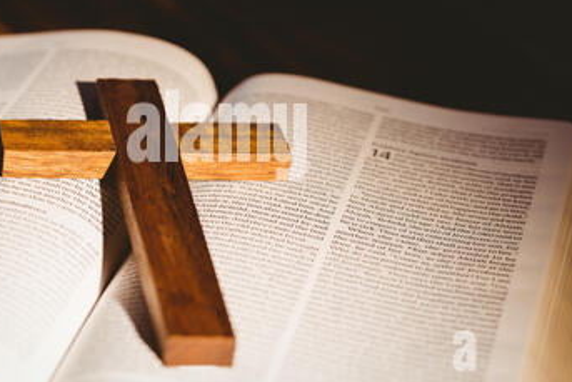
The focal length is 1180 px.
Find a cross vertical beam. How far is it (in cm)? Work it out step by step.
Pixel: (167, 239)
Edges: (120, 82), (204, 362)
Size in the image = √((204 − 120)² + (362 − 82)²) = 292 px
Actual size ≈ 7.9 cm
Depth = focal length × actual size / size in the image = 1180 × 7.9 / 292 = 31.9 cm
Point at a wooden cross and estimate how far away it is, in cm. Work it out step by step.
Pixel: (159, 202)
Edges: (99, 82), (232, 352)
Size in the image = √((232 − 99)² + (352 − 82)²) = 301 px
Actual size ≈ 8.8 cm
Depth = focal length × actual size / size in the image = 1180 × 8.8 / 301 = 34.5 cm
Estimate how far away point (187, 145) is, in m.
0.363
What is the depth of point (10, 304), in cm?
31.6
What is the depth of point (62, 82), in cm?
40.4
